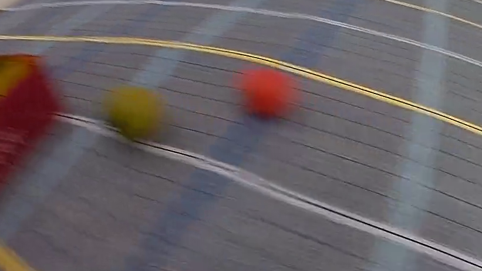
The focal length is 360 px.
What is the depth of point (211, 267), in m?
0.162
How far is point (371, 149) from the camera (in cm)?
19.9
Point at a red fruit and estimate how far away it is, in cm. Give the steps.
Pixel: (267, 90)
Edge pixels: (242, 93), (295, 93)
Size in pixels = 295 - 242 = 53 px
True size ≈ 3.2 cm
Distance from the camera = focal length * true size / size in pixels = 360 * 3.2 / 53 = 21.7 cm
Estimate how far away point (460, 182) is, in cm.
17.5
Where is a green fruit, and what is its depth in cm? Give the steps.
Pixel: (133, 109)
Edge pixels: (106, 109), (161, 116)
Size in pixels = sqrt((161 - 106)^2 + (116 - 109)^2) = 55 px
True size ≈ 3.4 cm
Distance from the camera = focal length * true size / size in pixels = 360 * 3.4 / 55 = 22.3 cm
